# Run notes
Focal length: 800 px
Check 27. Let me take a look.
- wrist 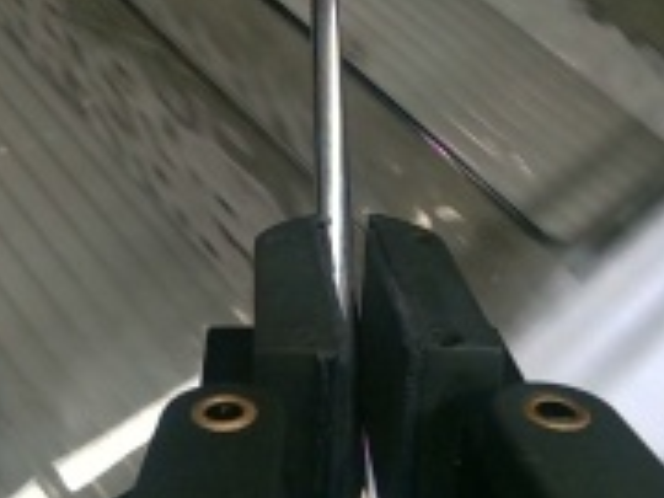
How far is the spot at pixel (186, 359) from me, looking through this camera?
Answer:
Roughly 9.4 in from the viewpoint.
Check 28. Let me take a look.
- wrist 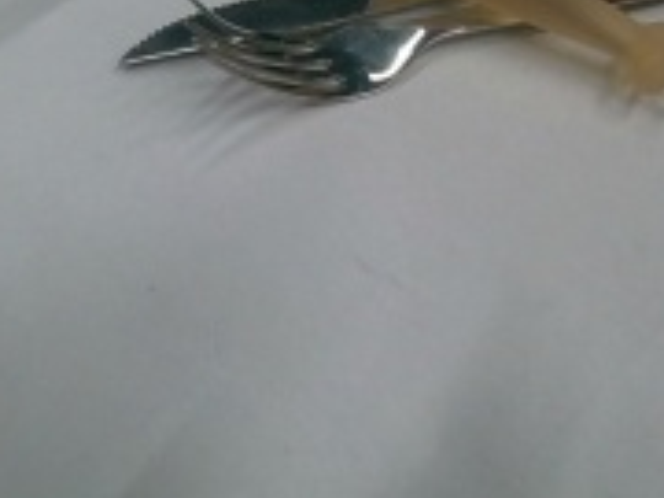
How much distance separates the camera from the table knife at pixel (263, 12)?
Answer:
Somewhere near 7.8 in.
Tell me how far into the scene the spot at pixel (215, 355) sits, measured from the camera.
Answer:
It's 5.7 in away.
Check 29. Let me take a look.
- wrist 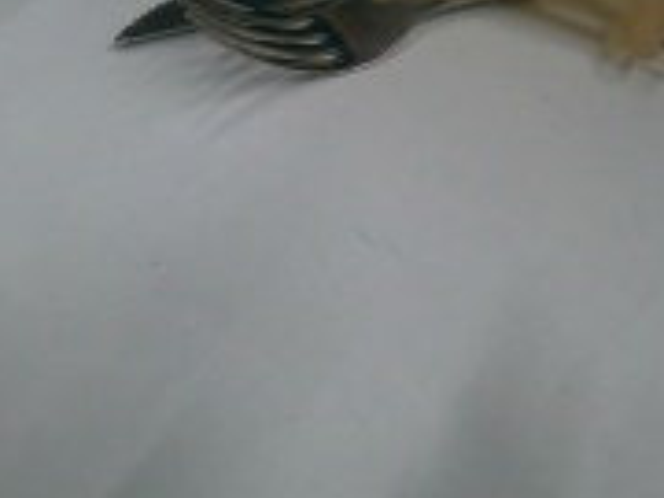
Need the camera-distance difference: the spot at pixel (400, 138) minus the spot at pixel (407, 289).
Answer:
Looks like 0.9 in.
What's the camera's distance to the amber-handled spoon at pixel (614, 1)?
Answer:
Somewhere near 8.0 in.
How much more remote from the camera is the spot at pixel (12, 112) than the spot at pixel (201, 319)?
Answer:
Something like 0.9 in.
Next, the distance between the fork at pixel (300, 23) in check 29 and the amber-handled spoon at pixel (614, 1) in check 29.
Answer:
Around 3.1 in.
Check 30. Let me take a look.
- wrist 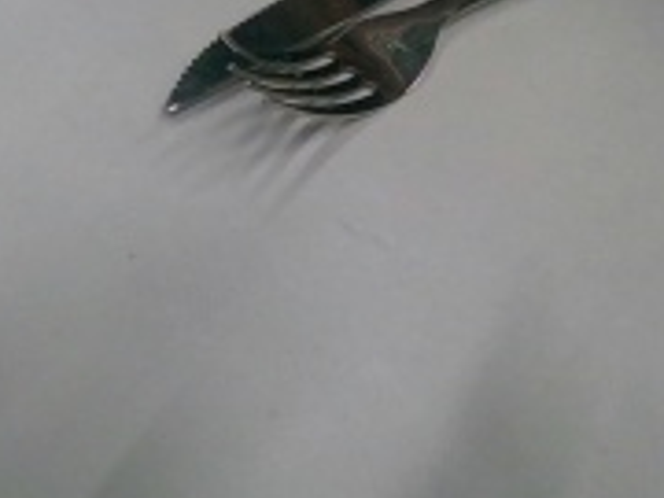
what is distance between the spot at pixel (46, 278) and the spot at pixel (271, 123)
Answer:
Close to 2.4 in.
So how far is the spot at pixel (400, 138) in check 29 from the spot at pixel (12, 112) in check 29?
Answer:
3.4 in or so.
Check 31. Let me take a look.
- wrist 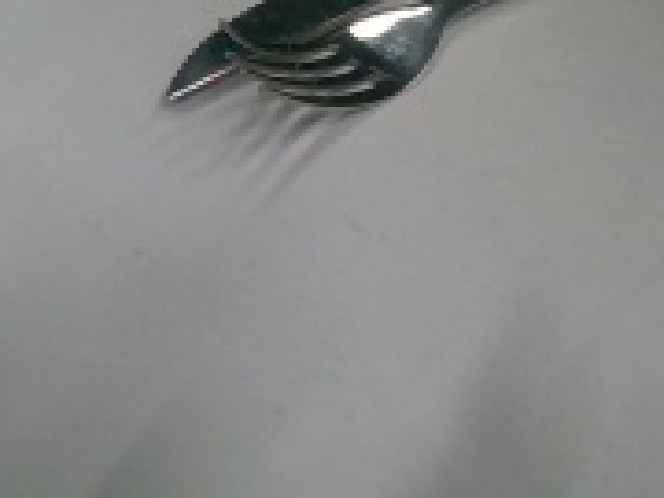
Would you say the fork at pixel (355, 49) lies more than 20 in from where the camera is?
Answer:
no
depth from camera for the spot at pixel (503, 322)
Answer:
The camera is 6.0 in from the spot at pixel (503, 322).
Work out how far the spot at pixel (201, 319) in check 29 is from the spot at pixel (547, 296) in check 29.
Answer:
That's roughly 2.7 in.
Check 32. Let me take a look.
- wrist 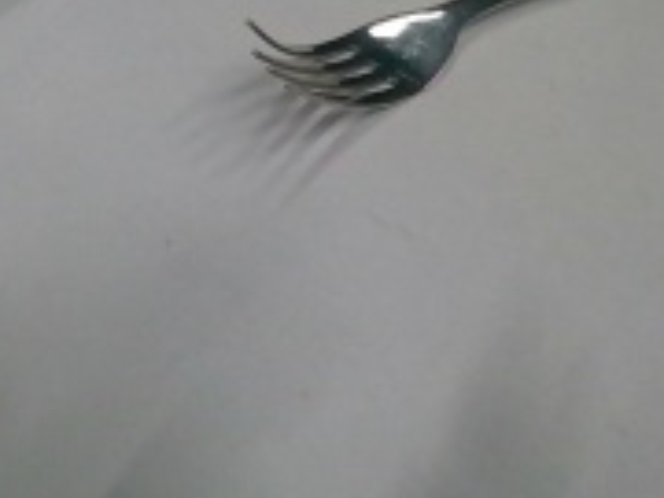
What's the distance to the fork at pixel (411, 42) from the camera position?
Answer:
7.8 in, roughly.
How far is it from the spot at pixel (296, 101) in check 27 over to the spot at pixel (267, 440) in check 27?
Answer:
About 7.0 in, straight-line.
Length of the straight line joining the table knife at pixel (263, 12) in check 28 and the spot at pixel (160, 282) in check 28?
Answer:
~3.3 in
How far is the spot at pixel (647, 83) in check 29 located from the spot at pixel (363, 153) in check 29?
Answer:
Just about 3.2 in.
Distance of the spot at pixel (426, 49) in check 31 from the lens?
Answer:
7.5 in.
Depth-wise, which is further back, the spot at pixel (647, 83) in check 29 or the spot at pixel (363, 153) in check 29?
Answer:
Farther: the spot at pixel (647, 83) in check 29
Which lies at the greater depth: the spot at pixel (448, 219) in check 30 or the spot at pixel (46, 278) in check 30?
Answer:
The spot at pixel (448, 219) in check 30 is deeper.
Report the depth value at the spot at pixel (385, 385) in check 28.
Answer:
About 5.8 in.
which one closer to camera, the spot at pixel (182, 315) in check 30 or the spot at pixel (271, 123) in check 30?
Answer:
Pretty sure it's the spot at pixel (182, 315) in check 30.
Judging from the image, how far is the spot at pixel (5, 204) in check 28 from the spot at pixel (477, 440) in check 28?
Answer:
The distance is about 4.0 in.
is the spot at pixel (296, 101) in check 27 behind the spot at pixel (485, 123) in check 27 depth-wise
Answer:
no
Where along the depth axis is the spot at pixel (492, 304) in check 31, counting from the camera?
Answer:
6.1 in, roughly.
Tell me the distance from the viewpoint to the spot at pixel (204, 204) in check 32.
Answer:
Roughly 6.3 in.
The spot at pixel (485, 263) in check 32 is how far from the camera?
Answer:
It's about 6.4 in away.
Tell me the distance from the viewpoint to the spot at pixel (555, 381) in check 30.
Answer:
Somewhere near 5.8 in.
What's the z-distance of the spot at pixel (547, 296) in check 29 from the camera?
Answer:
Looks like 6.4 in.
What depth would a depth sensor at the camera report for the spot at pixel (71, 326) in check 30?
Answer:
It's 5.4 in away.
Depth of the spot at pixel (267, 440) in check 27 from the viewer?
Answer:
2.7 in or so.
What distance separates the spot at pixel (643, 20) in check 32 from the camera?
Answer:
It's roughly 8.8 in from the lens.
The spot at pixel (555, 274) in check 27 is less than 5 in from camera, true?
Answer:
no
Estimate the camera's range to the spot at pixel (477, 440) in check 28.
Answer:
About 5.6 in from the camera.
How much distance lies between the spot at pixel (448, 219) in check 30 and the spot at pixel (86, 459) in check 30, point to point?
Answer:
Just about 3.3 in.
